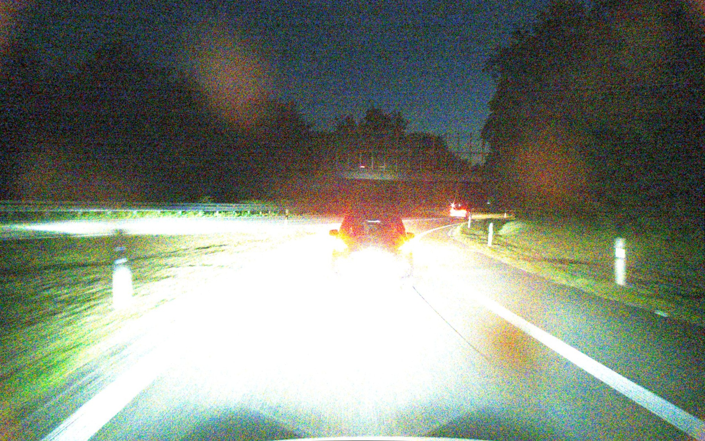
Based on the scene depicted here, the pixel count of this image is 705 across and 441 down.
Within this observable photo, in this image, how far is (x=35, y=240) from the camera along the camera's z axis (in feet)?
63.8

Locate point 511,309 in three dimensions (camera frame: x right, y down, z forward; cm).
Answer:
(258, 148, 997)

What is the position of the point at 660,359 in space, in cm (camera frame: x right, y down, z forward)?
(345, 156, 678)

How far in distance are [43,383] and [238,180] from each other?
250ft

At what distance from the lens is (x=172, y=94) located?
2545 inches

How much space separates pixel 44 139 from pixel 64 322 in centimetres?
4726

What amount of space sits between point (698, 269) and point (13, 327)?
16595mm

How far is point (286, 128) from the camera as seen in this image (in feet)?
253

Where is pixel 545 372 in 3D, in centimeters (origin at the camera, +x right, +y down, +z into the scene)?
(188, 149, 596)

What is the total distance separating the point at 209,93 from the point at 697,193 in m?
61.5

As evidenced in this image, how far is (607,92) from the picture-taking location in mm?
21323

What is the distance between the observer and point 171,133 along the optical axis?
64794 millimetres

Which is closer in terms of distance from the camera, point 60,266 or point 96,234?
point 60,266

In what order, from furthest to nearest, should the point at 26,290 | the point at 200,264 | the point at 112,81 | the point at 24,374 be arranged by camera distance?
1. the point at 112,81
2. the point at 200,264
3. the point at 26,290
4. the point at 24,374

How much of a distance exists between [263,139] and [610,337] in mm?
69953

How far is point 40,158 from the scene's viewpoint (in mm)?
50393

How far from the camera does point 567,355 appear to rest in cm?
675

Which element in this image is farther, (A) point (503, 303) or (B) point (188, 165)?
(B) point (188, 165)

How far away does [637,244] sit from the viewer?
22.7 m

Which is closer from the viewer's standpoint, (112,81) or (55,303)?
(55,303)

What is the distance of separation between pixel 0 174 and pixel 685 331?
2092 inches

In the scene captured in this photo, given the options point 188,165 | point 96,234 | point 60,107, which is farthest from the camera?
point 188,165

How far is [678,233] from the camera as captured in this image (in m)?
20.8
